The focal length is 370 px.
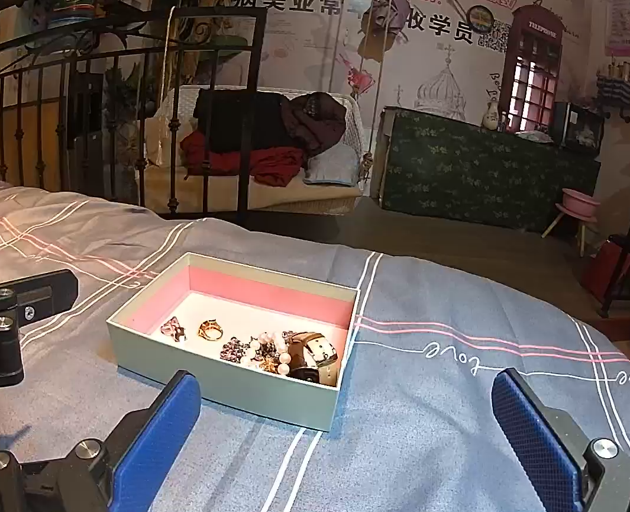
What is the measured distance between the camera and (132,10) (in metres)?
1.87

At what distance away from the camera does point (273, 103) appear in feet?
5.85

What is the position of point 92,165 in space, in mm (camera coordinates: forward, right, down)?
(1520, -1105, -449)

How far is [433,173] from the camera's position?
8.100 ft

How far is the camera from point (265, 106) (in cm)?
177.0

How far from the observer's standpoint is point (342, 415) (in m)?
0.28

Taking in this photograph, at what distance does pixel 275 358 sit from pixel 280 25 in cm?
279.9

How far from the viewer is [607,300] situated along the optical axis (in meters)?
1.40

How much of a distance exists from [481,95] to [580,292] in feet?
6.08

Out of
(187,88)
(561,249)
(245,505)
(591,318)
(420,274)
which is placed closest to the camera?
(245,505)

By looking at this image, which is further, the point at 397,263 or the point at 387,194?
the point at 387,194

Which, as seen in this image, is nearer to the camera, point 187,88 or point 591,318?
point 591,318

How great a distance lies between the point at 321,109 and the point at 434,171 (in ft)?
3.34

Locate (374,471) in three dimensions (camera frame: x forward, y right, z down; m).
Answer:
(0.223, 0.039, 0.152)

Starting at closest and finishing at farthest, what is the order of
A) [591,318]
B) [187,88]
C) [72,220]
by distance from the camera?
[72,220]
[591,318]
[187,88]

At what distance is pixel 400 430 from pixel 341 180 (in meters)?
1.46

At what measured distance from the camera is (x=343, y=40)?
2458 millimetres

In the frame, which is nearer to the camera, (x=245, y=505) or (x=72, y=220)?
(x=245, y=505)

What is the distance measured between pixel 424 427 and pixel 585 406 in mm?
197

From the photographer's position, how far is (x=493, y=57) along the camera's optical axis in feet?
8.13

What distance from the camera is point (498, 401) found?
97 mm

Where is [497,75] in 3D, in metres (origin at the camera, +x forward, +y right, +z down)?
(2.547, 1.523, -1.562)

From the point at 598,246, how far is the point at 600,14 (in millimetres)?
2289
